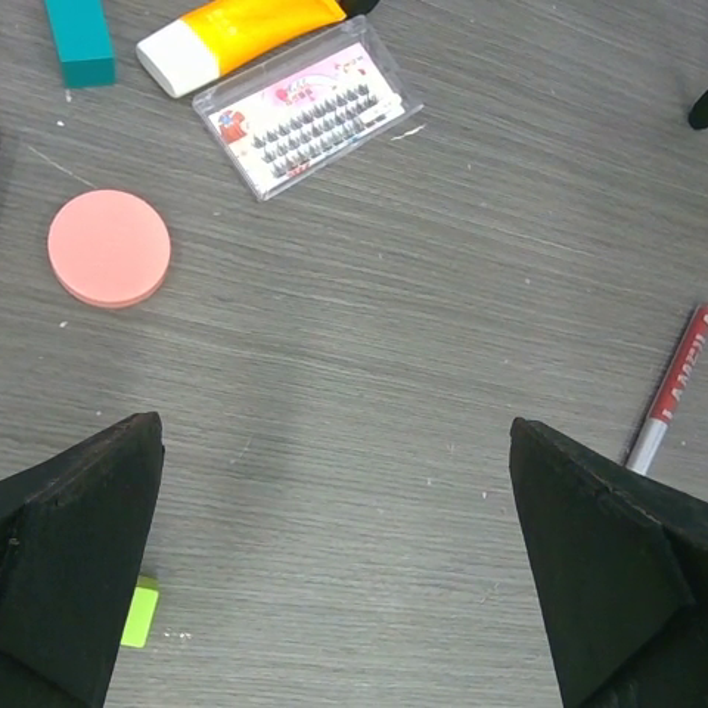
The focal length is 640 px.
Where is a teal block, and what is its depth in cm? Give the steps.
Location: (80, 37)
Opposite edges: (56, 47), (109, 35)
Apparent size = sqrt((109 - 56)^2 + (47 - 35)^2) = 54 px
Physical size: about 2.5 cm
Distance = focal length * physical size / apparent size = 640 * 2.5 / 54 = 29.6 cm
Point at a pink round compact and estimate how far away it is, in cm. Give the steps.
Location: (109, 248)
Opposite edges: (48, 236), (170, 261)
Apparent size = sqrt((170 - 48)^2 + (261 - 236)^2) = 125 px
Physical size: about 5.5 cm
Distance = focal length * physical size / apparent size = 640 * 5.5 / 125 = 28.2 cm
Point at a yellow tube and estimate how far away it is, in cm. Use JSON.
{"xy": [236, 33], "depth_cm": 33.0}
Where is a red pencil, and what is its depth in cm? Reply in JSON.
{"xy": [671, 387], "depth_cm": 39.8}
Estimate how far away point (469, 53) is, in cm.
39.7
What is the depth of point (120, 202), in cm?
30.1
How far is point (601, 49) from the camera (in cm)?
43.2
